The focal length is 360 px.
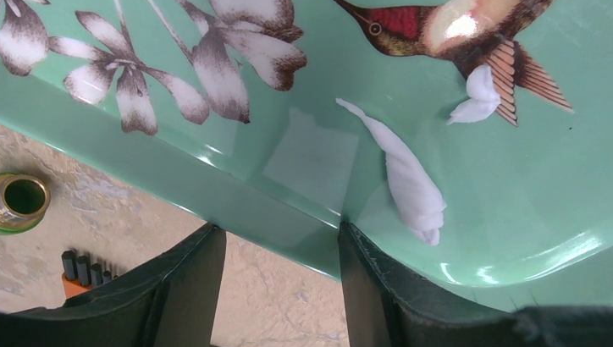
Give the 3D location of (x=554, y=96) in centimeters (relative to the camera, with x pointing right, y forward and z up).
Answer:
(6.9, 10.2, 2.1)

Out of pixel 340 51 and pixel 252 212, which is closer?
pixel 340 51

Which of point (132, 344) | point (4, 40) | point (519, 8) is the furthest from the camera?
point (4, 40)

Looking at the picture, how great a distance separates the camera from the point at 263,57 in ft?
0.350

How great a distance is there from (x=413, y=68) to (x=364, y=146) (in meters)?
0.031

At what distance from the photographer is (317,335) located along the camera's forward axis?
232mm

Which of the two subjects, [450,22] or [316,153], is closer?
[450,22]

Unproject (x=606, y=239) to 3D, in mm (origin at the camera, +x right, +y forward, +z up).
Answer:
(111, 135, -24)

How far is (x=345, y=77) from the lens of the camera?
10.7 cm

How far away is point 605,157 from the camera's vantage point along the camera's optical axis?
113 millimetres

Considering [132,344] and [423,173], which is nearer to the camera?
[132,344]

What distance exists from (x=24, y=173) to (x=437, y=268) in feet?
0.632

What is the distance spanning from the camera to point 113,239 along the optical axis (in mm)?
190

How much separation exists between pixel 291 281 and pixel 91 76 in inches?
5.20

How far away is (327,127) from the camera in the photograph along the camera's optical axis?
0.395 feet

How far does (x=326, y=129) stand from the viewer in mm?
121

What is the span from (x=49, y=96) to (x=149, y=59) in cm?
4.5

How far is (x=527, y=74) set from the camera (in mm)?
99

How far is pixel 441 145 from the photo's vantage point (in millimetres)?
118

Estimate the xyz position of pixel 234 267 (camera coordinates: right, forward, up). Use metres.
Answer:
(-0.038, 0.193, -0.050)

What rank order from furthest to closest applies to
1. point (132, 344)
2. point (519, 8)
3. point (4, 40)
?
point (4, 40), point (519, 8), point (132, 344)

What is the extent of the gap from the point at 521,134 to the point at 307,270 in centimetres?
11.5

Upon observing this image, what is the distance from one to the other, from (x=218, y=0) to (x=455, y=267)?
139 mm
